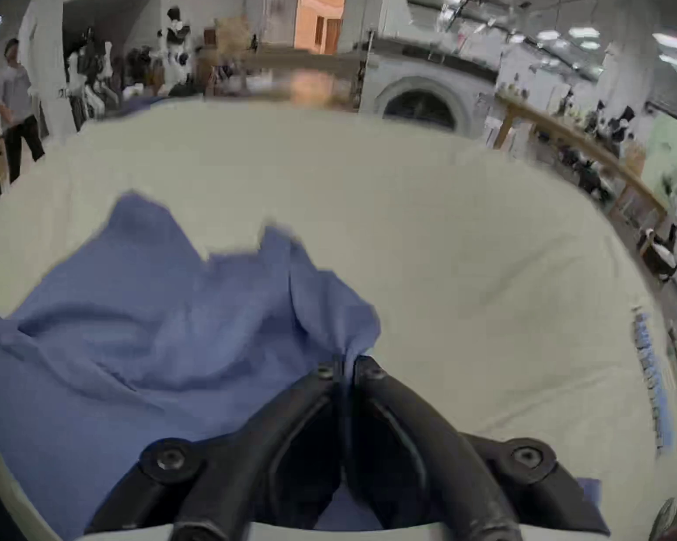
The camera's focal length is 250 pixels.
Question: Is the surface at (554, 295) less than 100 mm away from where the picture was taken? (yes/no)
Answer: No

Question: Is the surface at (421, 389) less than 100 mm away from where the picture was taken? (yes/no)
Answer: No

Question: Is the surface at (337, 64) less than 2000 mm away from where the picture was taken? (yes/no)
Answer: Yes

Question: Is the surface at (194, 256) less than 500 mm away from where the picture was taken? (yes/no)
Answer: Yes

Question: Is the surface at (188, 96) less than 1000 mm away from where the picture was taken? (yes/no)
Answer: No

